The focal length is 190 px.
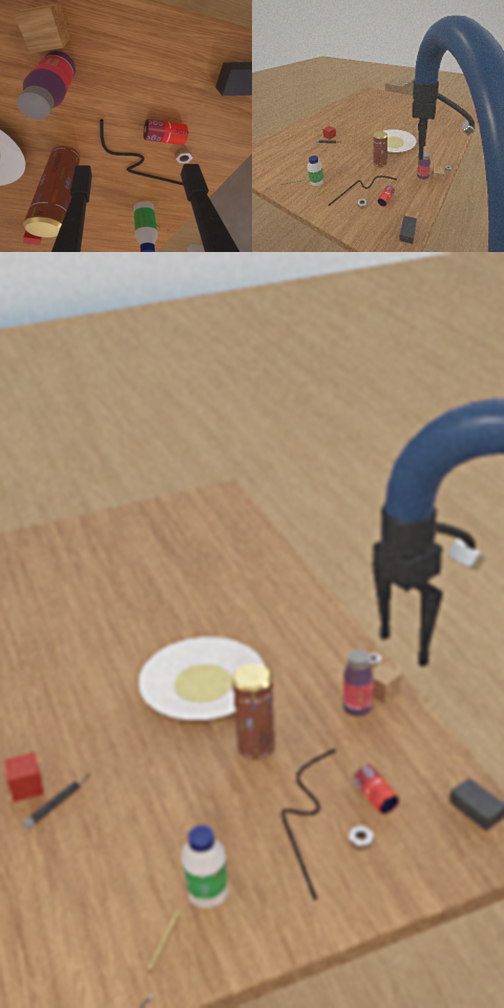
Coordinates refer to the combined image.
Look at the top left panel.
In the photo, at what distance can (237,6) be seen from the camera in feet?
2.661

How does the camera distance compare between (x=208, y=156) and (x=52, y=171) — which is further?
(x=208, y=156)

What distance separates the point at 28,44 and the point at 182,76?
190 mm

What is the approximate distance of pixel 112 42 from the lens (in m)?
0.233

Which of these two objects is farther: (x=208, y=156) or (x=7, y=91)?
(x=208, y=156)

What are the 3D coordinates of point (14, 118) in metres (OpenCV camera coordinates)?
(-0.178, -0.011, 0.300)

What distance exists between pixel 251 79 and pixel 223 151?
0.156 metres

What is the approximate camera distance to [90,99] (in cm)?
28.1

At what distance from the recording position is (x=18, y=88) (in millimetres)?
268

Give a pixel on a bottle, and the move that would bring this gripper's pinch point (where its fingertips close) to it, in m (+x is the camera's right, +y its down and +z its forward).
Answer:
(46,85), offset (-0.083, -0.068, 0.054)

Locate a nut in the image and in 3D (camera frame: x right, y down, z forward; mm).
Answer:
(184, 158), at (105, 59, 355)

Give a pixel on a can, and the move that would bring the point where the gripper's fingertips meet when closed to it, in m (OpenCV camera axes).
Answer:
(52, 194), offset (-0.108, 0.064, 0.134)

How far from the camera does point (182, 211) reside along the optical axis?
0.488 m

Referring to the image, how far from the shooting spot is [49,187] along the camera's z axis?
0.880ft

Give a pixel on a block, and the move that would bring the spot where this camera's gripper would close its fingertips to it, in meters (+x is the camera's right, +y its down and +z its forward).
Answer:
(43, 27), offset (-0.089, -0.126, 0.059)

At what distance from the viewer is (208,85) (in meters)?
0.272

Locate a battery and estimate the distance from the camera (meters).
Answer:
(165, 131), 0.284 meters

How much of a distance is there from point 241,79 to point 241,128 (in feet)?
0.368

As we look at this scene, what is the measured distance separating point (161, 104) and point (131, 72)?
6.9 cm

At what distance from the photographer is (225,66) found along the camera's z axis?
247 mm

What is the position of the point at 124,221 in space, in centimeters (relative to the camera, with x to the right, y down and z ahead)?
(-0.4, 26.0, 52.1)
